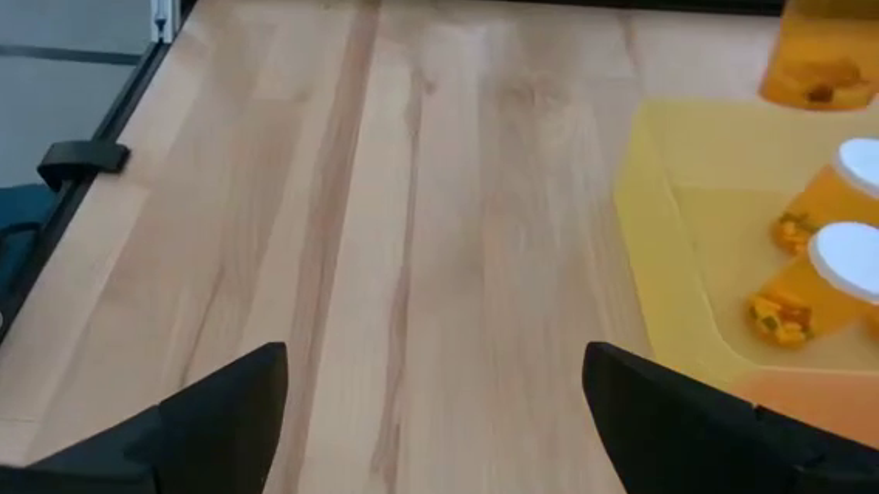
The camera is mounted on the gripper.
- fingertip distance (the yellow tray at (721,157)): 33.3 cm.
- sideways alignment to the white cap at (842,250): 21.6 cm right.
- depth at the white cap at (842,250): 24.7 cm.
